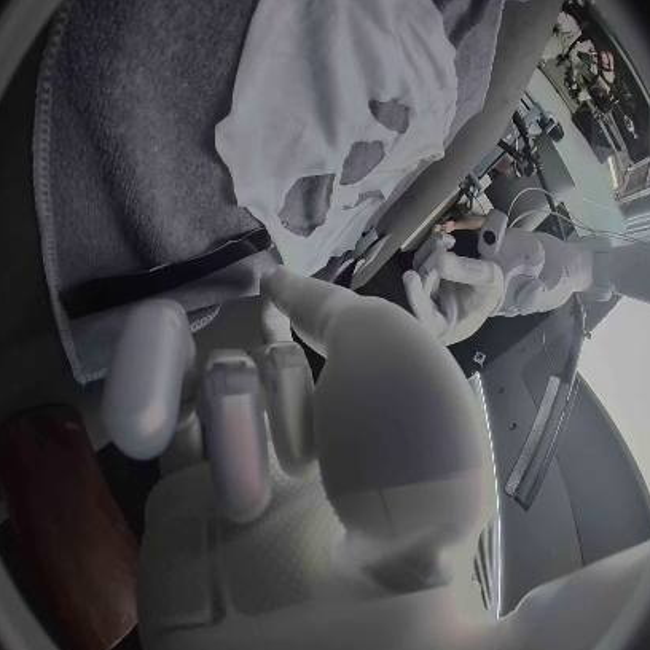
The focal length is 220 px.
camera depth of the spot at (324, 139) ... 9.5 centimeters
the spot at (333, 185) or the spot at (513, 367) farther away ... the spot at (513, 367)
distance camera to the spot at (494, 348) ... 229.1 centimeters
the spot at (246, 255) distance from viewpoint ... 12.5 centimeters
